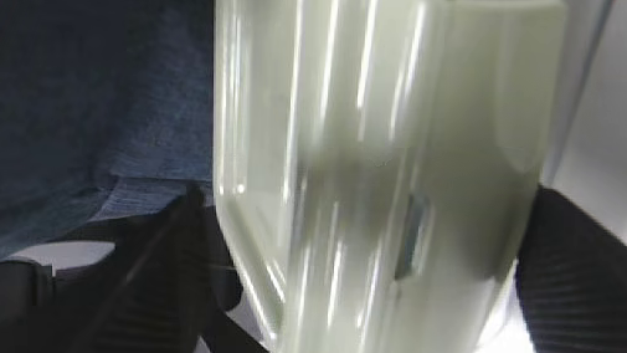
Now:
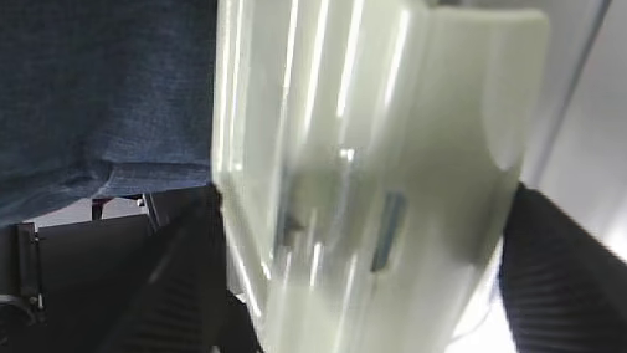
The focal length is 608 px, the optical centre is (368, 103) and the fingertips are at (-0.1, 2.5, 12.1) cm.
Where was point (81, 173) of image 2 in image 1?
[88, 185]
